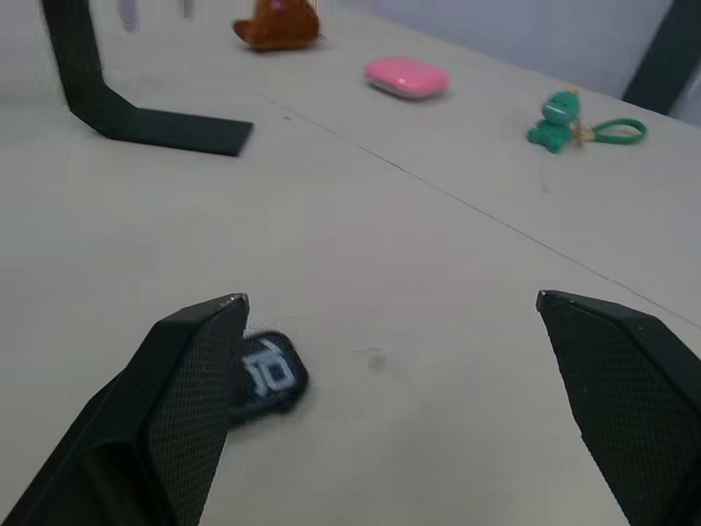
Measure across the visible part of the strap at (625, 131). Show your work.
Real span: about 5.3 cm
Edges: (593, 131), (646, 131)
Apparent span = 646 - 593 = 53 px
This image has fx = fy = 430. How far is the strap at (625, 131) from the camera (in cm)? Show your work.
Depth = focal length * real span / apparent span = 430 * 5.3 / 53 = 43.0 cm
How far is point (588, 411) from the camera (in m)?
0.083
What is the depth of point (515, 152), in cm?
36.3
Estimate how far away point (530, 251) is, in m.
0.260
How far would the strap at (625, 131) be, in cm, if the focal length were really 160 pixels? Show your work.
Depth = focal length * real span / apparent span = 160 * 5.3 / 53 = 16.0 cm
